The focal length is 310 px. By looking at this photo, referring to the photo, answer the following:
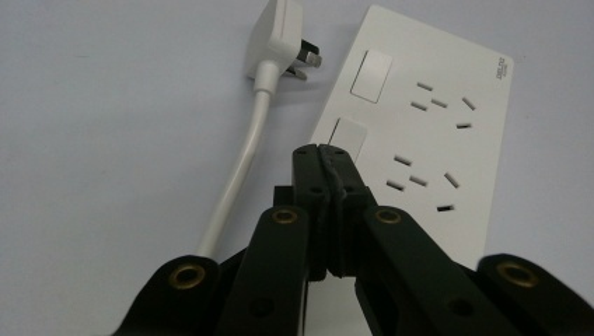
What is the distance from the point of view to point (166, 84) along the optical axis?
0.166m

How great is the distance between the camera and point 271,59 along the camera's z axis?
0.484 feet

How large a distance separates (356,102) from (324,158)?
5.6cm

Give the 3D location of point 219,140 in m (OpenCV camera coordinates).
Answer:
(-0.040, -0.014, 0.157)

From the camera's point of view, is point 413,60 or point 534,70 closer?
point 413,60

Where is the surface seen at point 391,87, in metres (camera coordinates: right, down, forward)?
(0.046, -0.040, 0.149)

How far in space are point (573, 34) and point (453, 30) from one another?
89 millimetres

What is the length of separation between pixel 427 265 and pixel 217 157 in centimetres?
11.8

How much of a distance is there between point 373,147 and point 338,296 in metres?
0.065

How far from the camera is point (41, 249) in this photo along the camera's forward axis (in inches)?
5.16

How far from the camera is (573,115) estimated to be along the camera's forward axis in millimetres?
185

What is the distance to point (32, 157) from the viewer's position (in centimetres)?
14.5

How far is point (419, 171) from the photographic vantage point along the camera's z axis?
0.134 meters

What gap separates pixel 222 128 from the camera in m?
0.160

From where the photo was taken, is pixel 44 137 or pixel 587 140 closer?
pixel 44 137

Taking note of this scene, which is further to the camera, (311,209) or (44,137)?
(44,137)

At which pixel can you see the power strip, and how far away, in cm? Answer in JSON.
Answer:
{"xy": [434, 140], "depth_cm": 14.1}

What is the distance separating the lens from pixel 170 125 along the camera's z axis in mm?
158
